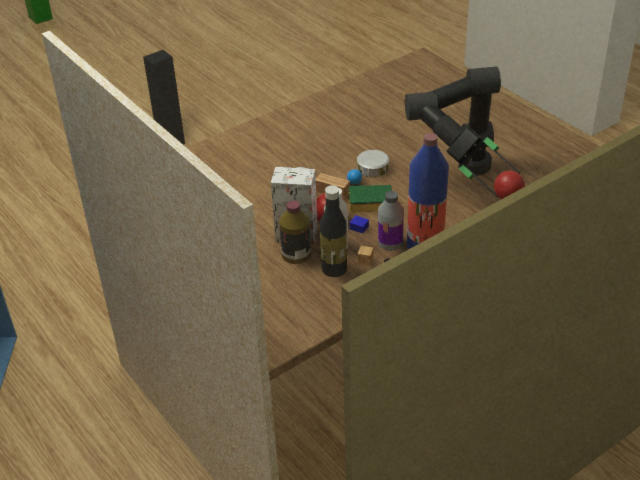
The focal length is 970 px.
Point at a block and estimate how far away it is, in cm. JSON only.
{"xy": [332, 180], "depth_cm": 246.1}
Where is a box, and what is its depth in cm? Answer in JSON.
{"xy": [297, 191], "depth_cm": 223.4}
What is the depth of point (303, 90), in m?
4.167
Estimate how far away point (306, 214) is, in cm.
227.4
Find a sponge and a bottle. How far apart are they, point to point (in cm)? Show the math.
Sponge: pixel (367, 197), depth ≈ 241.5 cm
Bottle: pixel (295, 234), depth ≈ 222.2 cm
Difference in the image plane ≈ 19.8 cm
Depth difference = 241.5 - 222.2 = 19.3 cm
Straight-line distance = sqrt(difference in the image plane^2 + depth difference^2) = sqrt(19.8^2 + 19.3^2) = 27.7 cm
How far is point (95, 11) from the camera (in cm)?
480.5
